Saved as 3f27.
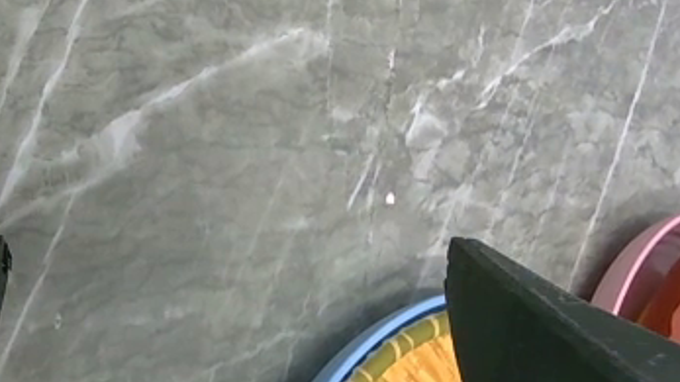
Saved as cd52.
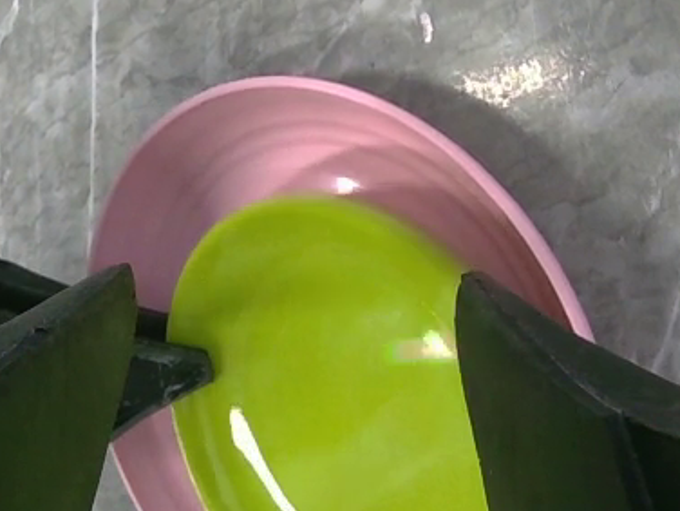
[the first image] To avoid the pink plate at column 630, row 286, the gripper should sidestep left.
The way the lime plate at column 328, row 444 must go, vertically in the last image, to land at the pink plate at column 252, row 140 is up.
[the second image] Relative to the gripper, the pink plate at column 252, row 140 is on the left.
